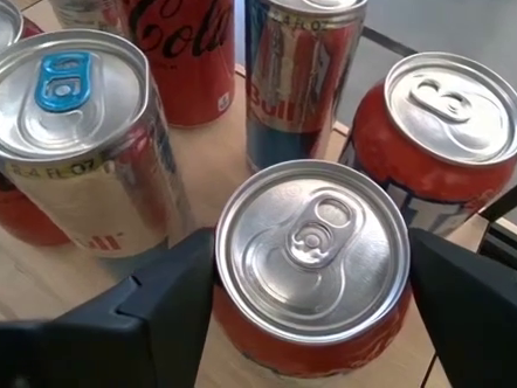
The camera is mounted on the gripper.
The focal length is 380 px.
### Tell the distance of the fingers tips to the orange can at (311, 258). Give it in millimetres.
About 8 millimetres.

